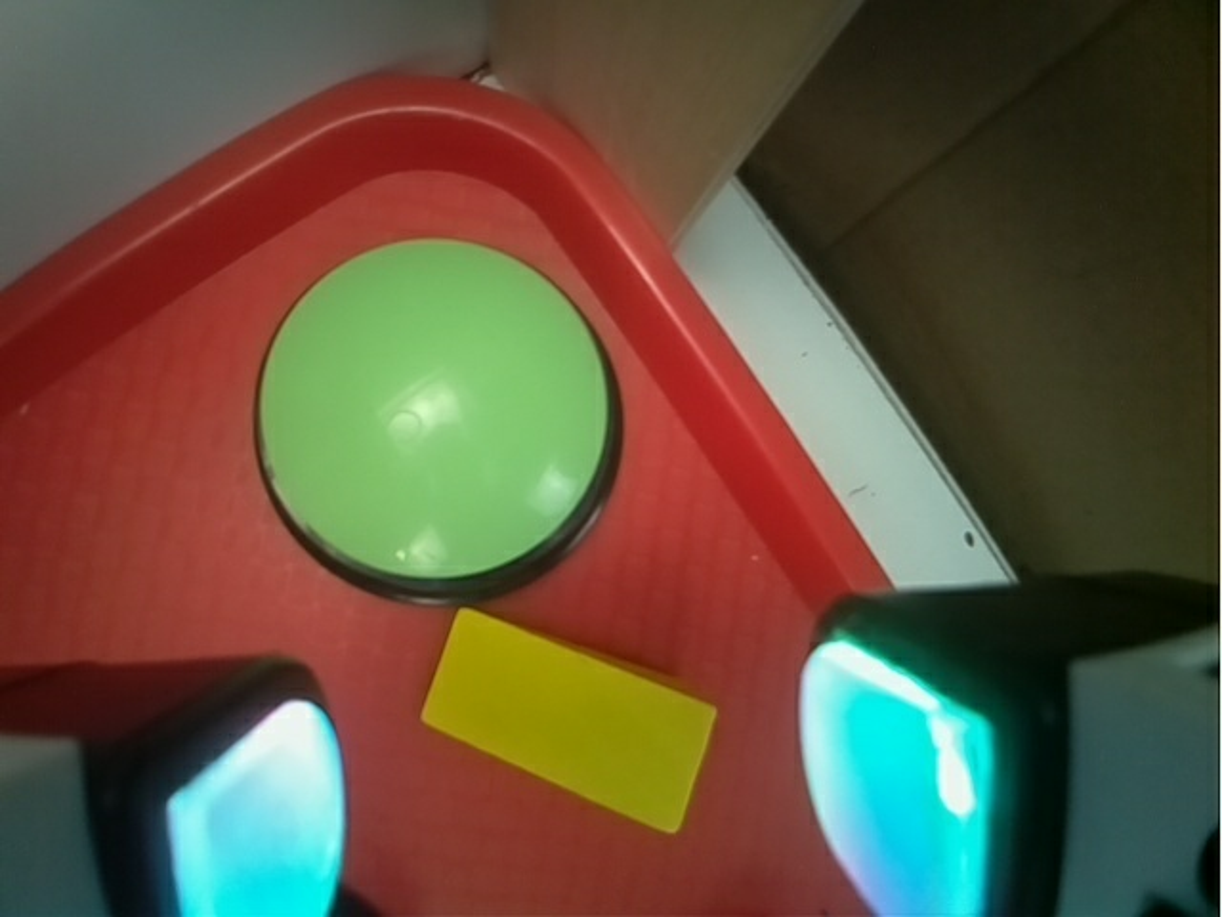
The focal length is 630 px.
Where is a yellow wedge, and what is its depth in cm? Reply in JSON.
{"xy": [568, 719], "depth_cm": 13.9}
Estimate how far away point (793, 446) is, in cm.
15.4
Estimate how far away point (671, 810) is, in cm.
13.2
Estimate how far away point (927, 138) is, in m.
0.15
